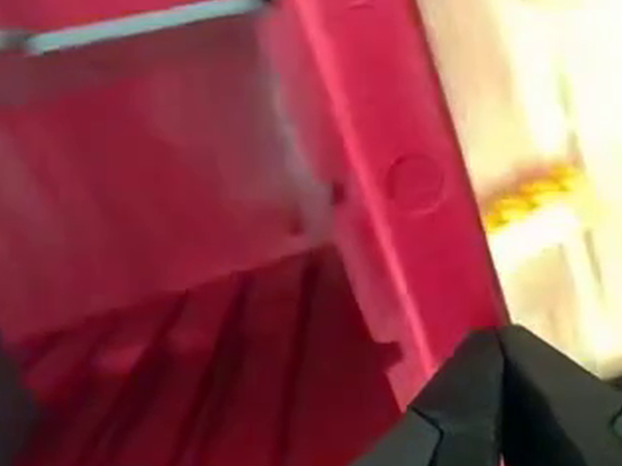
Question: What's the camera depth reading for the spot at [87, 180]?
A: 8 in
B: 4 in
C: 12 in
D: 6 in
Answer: C: 12 in

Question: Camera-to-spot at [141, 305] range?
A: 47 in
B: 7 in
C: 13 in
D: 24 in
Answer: C: 13 in

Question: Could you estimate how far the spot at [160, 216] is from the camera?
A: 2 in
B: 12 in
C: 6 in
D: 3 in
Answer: B: 12 in

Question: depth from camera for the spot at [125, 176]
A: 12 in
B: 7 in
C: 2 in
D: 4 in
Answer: A: 12 in

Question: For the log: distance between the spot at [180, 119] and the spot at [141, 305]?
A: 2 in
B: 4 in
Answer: B: 4 in

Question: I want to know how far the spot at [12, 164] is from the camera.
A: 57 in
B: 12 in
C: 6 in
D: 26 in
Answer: B: 12 in

